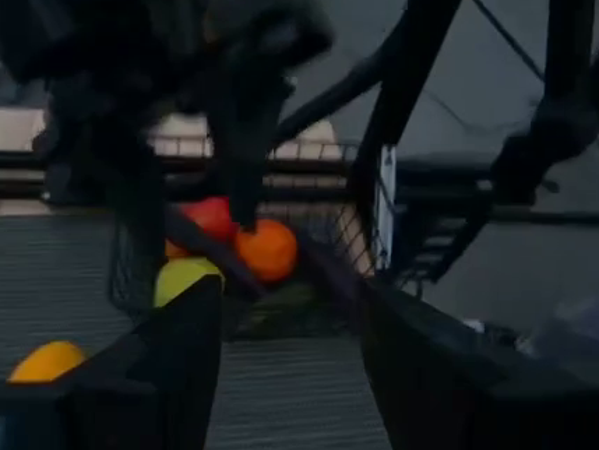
**Question:** Pick the farther one: the spot at (x=464, y=119) or the spot at (x=239, y=347).
**Answer:** The spot at (x=464, y=119)

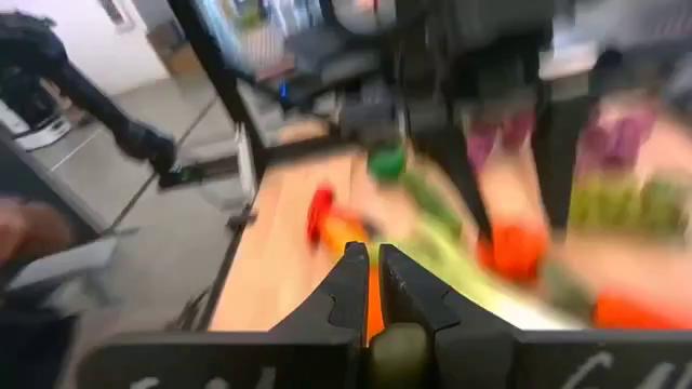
**Question:** Pick the farther one: the spot at (x=239, y=108) or the spot at (x=524, y=300).
**Answer:** The spot at (x=239, y=108)

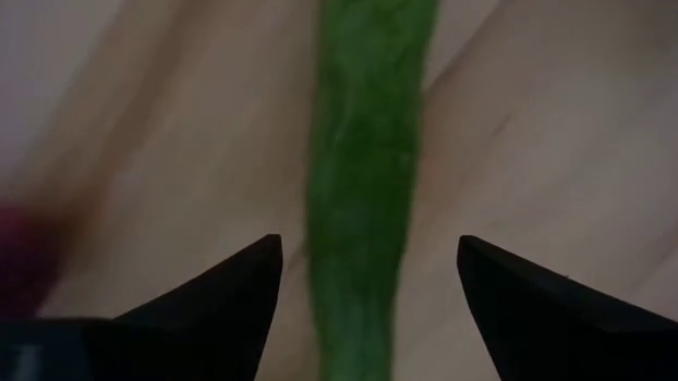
**Question:** Pick the farther one: the spot at (x=621, y=226) or the spot at (x=160, y=19).
**Answer:** The spot at (x=621, y=226)

